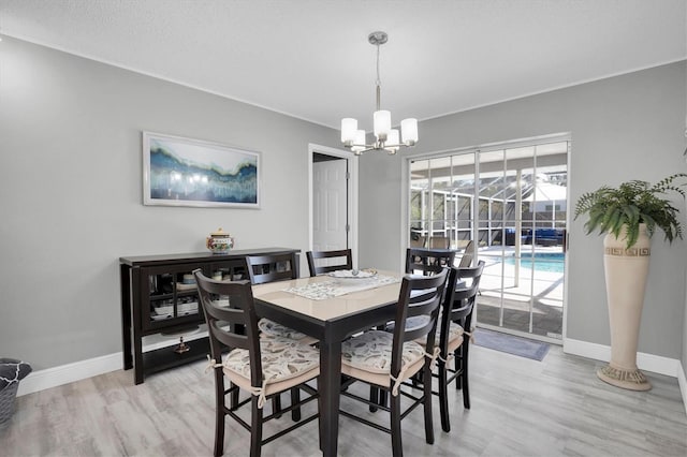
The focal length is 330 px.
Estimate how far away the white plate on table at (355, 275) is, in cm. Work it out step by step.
Edges: (328, 274), (376, 274)
Physical size: about 34.8 cm
Size in pixels = 376 - 328 = 48 px
Distance from the camera = focal length * physical size / size in pixels = 330 * 34.8 / 48 = 239.2 cm
